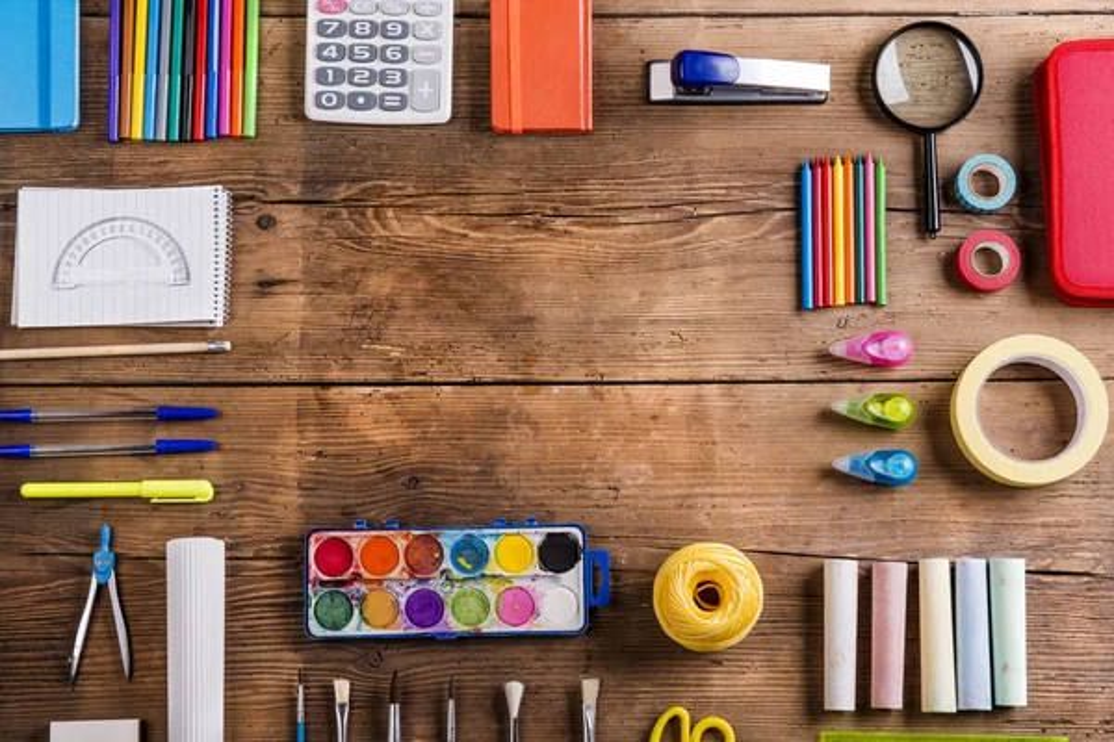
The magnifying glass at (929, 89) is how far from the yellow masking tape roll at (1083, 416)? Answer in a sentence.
My estimate is 0.25 m.

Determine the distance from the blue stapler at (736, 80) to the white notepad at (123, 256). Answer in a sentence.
They're about 0.44 m apart.

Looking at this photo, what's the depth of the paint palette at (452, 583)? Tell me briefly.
1.21 m.

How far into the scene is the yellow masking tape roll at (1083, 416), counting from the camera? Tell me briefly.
1.21 m from the camera.

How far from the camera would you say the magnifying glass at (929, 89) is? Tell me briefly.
About 1.25 m from the camera.

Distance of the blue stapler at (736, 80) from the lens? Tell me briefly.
1.23 m.

